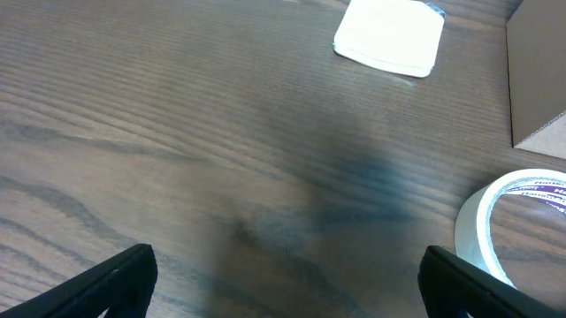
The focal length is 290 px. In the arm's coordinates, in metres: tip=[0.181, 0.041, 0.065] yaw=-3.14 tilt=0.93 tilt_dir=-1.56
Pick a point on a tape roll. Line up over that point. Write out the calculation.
Tape roll: pixel (539, 184)
Spot straight below the gripper: (284, 280)
Gap right in the picture ≈ 0.152 m
Gap up in the picture ≈ 0.052 m
Picture right, in the arm's axes = (cos(yaw), sin(yaw)) = (cos(-3.14), sin(-3.14)) = (-1.000, -0.002)
Picture up, in the arm's axes = (-sin(yaw), cos(yaw)) = (0.002, -1.000)
Move = gap right · picture right + gap up · picture up = 0.152 · (-1.000, -0.002) + 0.052 · (0.002, -1.000) = (-0.152, -0.052) m
Target = tip + move = (0.181, 0.041) + (-0.152, -0.052) = (0.029, -0.011) m
Length of the move = √((-0.152)² + (-0.052)²) = 0.161 m
Already lined up (within 0.02 m)? 0.161 ≥ 0.02, so no
